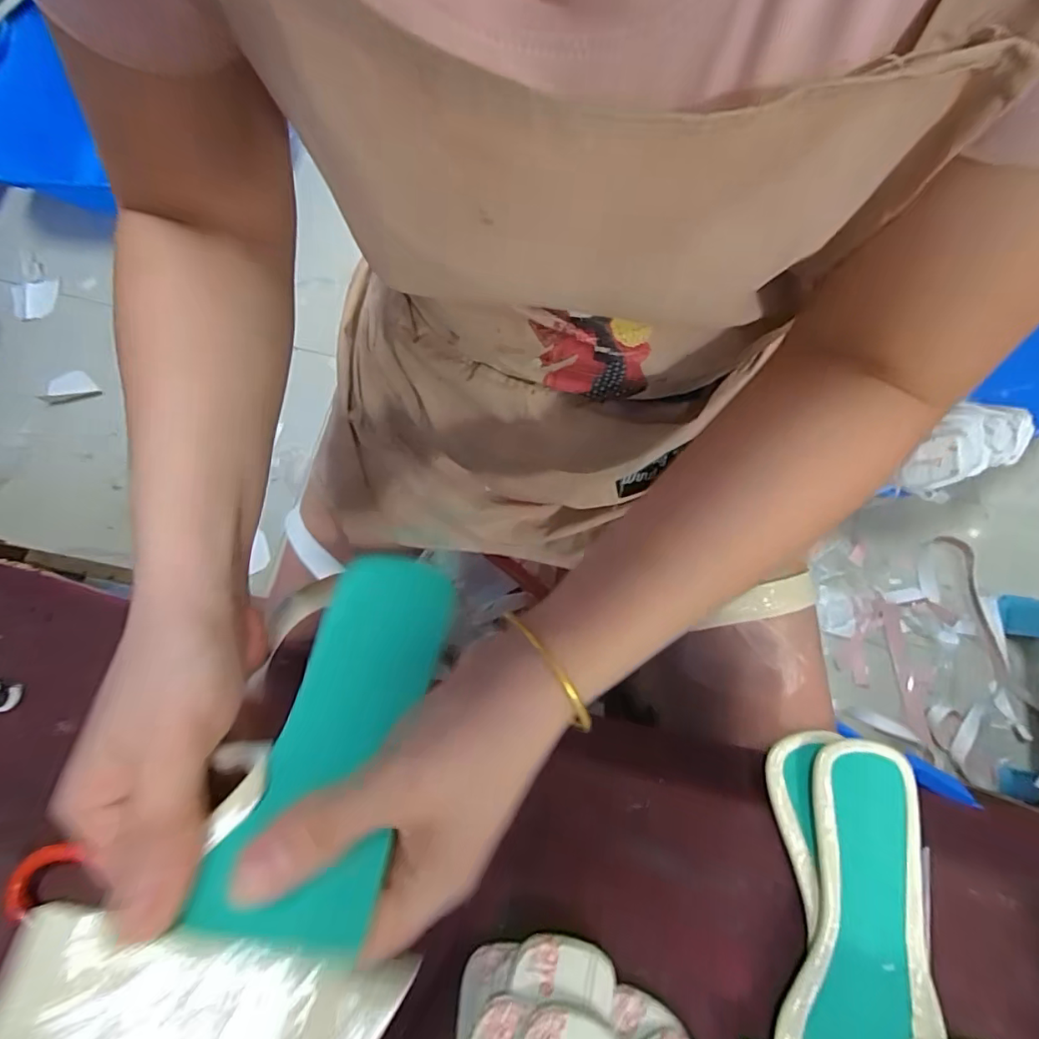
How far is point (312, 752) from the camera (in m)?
0.204
